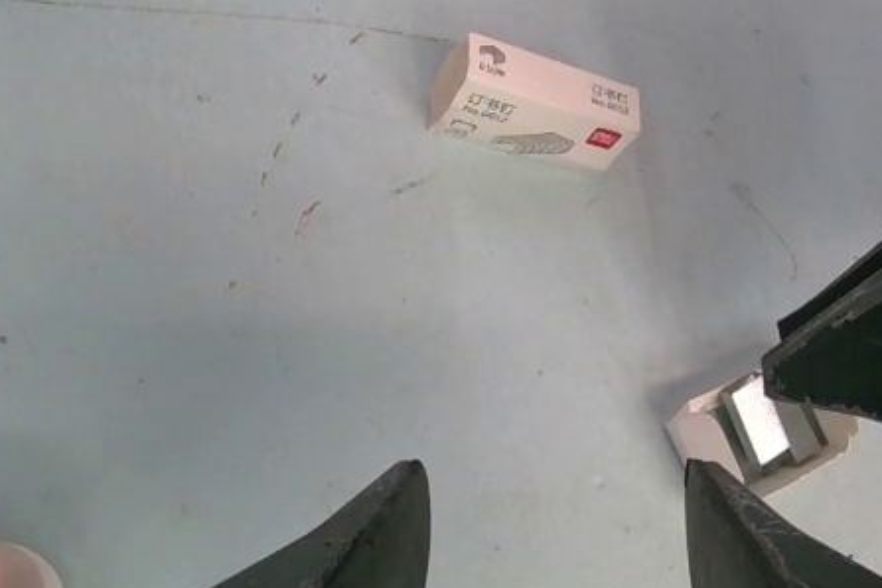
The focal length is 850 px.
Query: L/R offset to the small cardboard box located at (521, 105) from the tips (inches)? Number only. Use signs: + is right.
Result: -0.4
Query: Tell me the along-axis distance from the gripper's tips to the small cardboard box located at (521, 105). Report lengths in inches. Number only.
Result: 4.9
